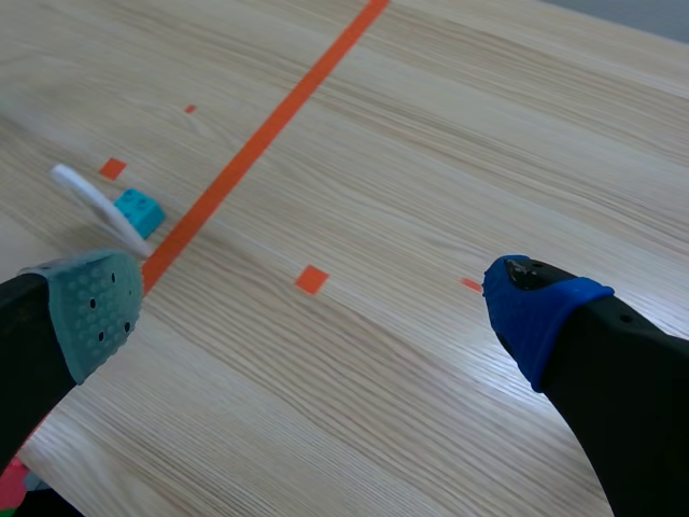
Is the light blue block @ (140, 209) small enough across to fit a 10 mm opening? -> no
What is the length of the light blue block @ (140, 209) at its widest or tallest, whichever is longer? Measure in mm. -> Roughly 39 mm at its longest.
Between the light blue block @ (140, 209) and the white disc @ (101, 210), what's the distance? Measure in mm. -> That's roughly 35 mm.
